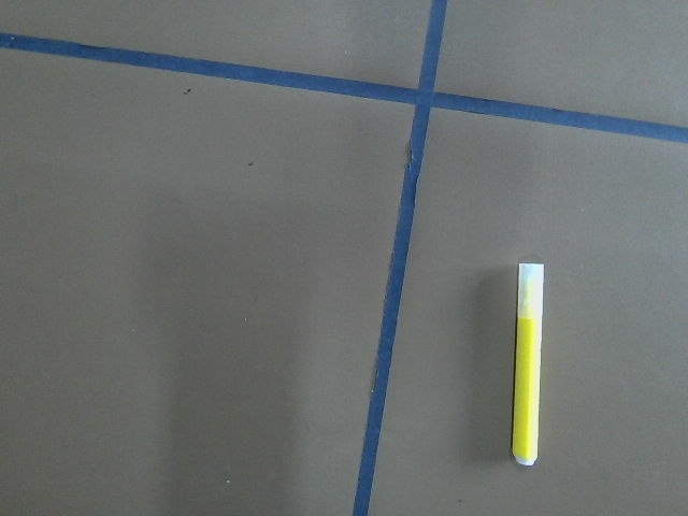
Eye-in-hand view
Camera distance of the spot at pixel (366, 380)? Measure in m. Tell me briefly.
Roughly 0.341 m.
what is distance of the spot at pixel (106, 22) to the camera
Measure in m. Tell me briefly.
Roughly 0.339 m from the viewpoint.
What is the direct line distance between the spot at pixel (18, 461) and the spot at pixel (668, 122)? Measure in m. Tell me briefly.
Estimated: 0.504 m.
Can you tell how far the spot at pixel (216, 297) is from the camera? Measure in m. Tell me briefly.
0.342 m.
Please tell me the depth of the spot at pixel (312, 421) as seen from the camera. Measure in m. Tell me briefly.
Roughly 0.343 m from the viewpoint.
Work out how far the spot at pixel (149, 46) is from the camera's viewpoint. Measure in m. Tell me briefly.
0.339 m, roughly.
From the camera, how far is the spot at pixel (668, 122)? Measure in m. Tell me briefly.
Roughly 0.331 m.
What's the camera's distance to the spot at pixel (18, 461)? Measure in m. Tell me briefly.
0.348 m.
